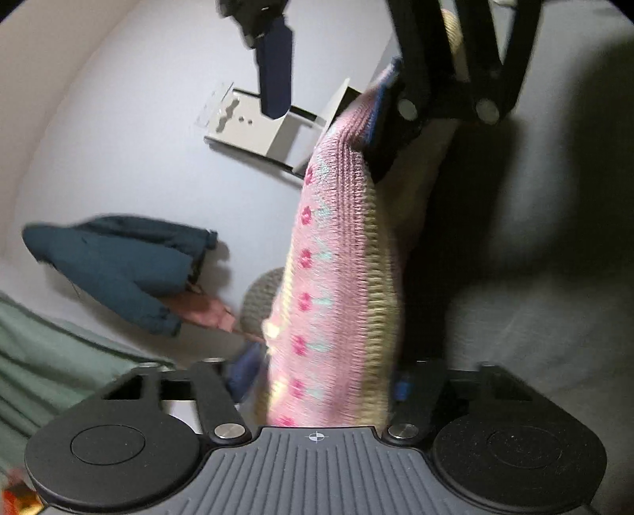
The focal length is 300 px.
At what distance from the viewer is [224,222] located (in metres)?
1.46

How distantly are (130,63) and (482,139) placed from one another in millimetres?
1920

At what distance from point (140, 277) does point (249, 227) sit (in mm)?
673

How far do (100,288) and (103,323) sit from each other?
19.44 inches

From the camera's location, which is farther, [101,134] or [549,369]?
[101,134]

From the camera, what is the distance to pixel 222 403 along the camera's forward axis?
0.07 m

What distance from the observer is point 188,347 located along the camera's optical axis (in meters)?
1.38

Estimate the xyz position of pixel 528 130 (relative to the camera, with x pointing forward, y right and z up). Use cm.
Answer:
(14.7, 14.5, 10.0)

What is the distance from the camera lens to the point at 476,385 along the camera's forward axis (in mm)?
81

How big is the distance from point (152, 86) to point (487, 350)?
1843 mm

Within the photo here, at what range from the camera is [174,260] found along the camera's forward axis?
1092mm

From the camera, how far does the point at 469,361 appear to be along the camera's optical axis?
0.15 meters

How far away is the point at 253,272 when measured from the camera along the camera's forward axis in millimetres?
1543

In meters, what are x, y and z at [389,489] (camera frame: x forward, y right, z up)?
(0.046, 0.014, -0.041)

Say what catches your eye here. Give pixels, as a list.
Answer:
- pink knitted sweater [337, 254]

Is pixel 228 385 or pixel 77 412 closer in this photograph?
pixel 77 412

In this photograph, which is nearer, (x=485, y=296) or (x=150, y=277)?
(x=485, y=296)

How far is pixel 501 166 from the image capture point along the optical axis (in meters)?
0.17
